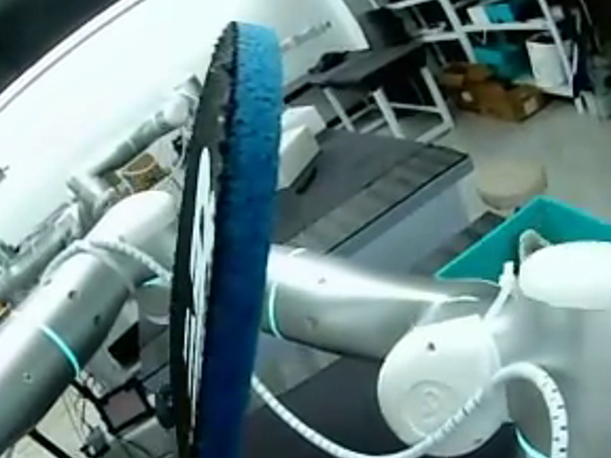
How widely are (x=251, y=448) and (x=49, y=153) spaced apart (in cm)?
425.0

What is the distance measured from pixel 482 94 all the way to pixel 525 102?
1.258ft

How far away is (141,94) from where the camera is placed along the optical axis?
4.223 meters

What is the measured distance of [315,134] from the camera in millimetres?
2456

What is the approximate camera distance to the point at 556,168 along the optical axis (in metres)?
2.528

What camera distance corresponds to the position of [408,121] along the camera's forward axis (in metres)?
4.191

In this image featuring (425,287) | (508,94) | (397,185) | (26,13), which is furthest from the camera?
(26,13)

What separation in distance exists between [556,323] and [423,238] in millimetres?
1269

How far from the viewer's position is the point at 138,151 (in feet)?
4.806

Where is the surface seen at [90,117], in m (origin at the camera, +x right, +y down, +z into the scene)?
(-2.092, -1.240, 4.098)

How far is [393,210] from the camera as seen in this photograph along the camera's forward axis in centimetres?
137.6

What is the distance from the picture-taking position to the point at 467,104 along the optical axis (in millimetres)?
3775

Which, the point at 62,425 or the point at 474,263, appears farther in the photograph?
the point at 62,425

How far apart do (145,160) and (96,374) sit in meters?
2.712

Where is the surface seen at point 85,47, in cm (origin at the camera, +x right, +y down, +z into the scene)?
(-207.4, -199.6, 393.8)

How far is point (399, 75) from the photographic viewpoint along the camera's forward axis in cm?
343.5

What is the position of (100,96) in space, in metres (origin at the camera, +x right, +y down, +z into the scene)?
(-1.970, -1.454, 4.094)

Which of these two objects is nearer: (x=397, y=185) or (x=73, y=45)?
(x=397, y=185)

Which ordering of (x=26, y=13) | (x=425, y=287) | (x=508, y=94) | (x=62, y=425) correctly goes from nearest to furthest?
(x=425, y=287)
(x=62, y=425)
(x=508, y=94)
(x=26, y=13)

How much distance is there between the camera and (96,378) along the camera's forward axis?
2.032 metres

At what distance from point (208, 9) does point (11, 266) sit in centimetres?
368.4

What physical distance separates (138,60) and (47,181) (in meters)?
1.574

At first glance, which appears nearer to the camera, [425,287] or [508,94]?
[425,287]
